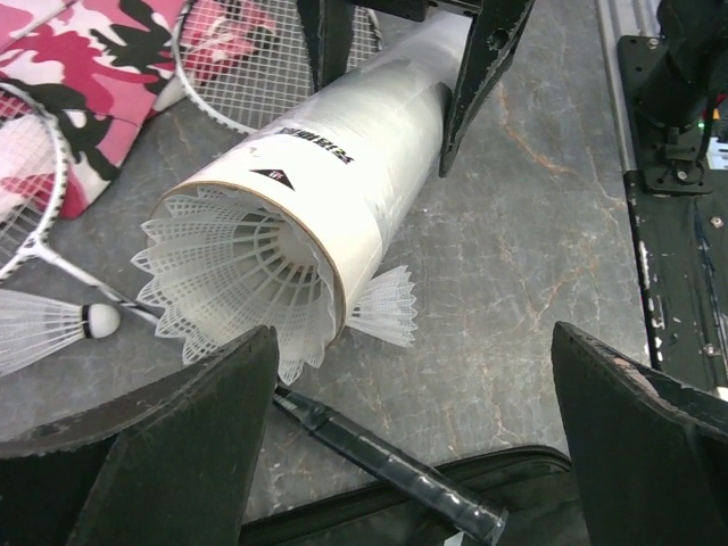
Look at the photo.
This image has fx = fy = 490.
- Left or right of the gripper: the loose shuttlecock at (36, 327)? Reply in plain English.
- To grasp the loose shuttlecock at (36, 327), the jaws have to slide left.
